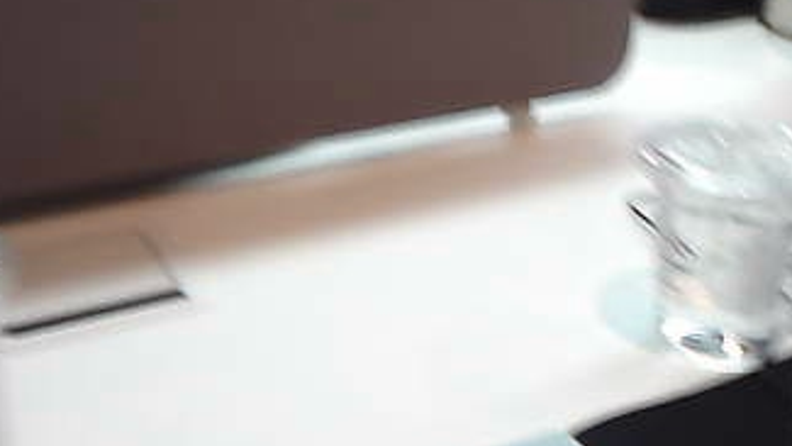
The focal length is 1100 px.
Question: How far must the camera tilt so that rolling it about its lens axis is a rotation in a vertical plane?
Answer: about 26 deg

